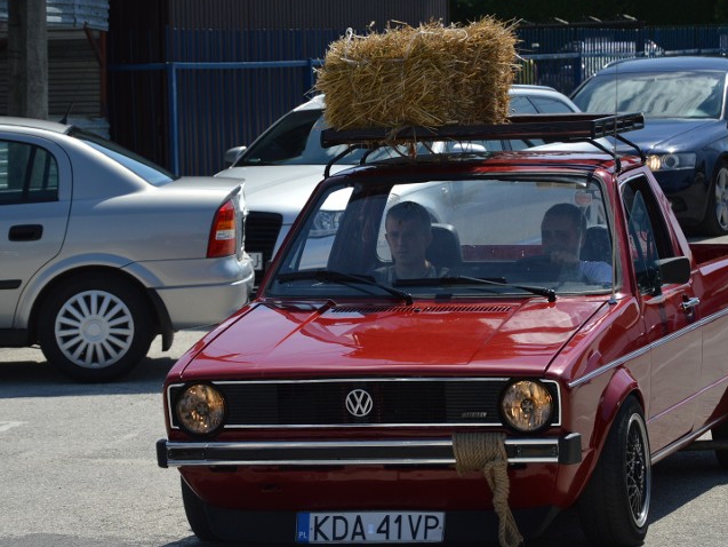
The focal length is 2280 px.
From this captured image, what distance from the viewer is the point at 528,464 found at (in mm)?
7709

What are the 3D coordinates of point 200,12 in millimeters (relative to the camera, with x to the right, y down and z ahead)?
(-2195, -3507, 30577)

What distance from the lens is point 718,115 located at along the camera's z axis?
23799 mm

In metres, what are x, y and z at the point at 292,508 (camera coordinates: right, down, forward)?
(-0.26, 0.85, 8.22)

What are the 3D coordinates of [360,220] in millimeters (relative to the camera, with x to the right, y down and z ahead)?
(-15, -227, 9740)

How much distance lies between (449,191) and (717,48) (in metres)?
33.6

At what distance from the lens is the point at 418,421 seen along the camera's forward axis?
25.9 ft

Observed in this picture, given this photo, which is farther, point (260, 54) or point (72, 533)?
point (260, 54)

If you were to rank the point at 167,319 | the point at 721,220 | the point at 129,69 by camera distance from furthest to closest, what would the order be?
1. the point at 129,69
2. the point at 721,220
3. the point at 167,319

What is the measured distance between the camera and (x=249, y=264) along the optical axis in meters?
15.2

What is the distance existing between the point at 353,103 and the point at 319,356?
202 cm

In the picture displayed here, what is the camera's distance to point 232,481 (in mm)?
8213

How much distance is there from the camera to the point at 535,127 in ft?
30.8

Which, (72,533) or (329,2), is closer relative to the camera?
(72,533)

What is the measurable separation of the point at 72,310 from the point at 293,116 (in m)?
6.11

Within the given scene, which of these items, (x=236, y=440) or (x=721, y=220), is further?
(x=721, y=220)

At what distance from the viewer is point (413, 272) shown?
30.7 ft

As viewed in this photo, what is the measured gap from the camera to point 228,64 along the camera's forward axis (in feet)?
93.3

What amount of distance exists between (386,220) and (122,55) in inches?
803

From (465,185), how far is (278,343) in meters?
1.58

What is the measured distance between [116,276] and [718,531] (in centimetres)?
669

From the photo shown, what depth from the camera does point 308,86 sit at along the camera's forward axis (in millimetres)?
30655

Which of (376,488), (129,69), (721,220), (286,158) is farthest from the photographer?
(129,69)
